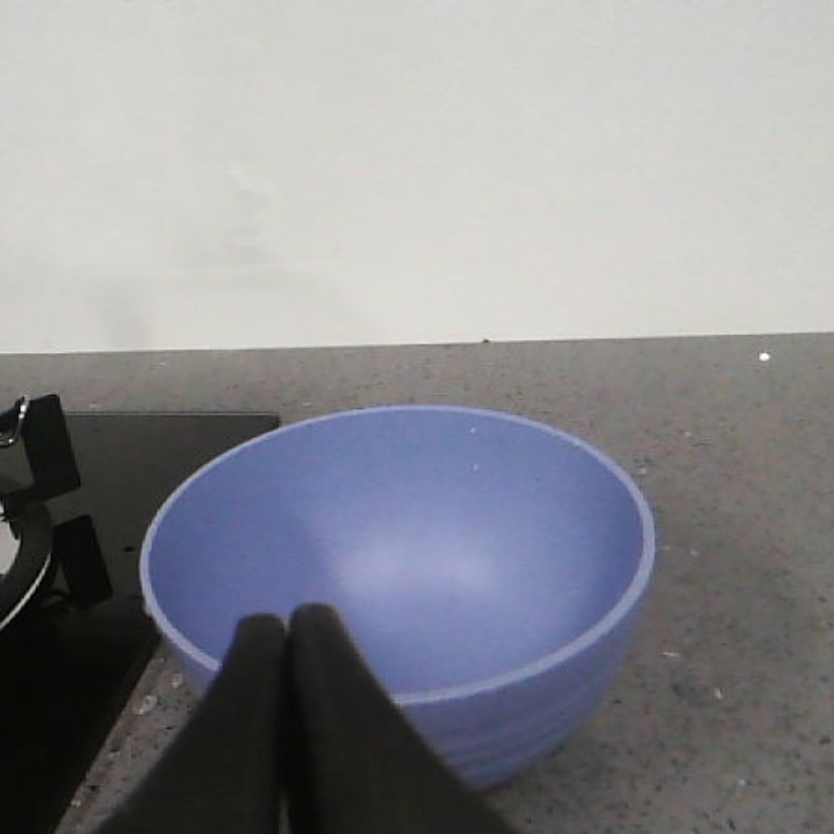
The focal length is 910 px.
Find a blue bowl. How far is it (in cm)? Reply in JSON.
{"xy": [406, 560], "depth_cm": 34.6}
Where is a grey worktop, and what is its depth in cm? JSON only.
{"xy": [773, 487], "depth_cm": 39.5}
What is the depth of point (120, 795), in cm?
29.3
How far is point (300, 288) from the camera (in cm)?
58.9
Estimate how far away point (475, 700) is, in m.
0.21
